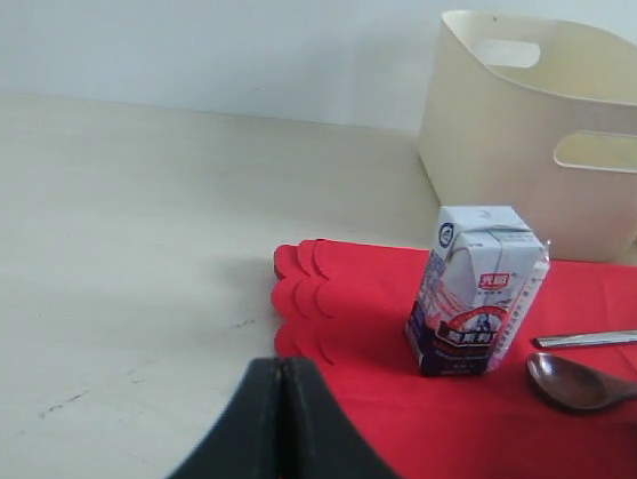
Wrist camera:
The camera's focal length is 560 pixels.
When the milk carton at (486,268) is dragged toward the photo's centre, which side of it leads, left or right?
left
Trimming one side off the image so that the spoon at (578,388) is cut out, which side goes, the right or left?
right
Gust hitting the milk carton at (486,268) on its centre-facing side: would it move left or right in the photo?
right
